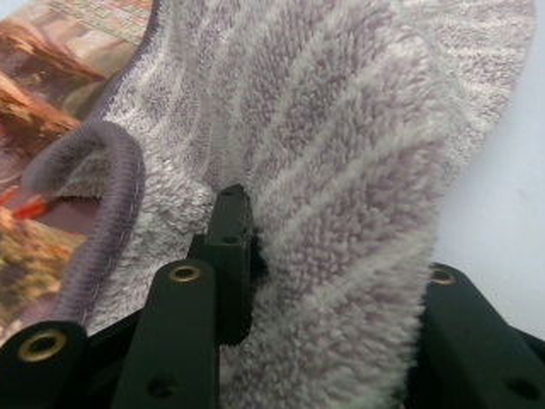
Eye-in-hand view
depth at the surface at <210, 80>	112 mm
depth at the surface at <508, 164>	159 mm
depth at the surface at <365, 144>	67 mm
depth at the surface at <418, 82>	63 mm
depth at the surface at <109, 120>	129 mm
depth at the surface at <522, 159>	161 mm
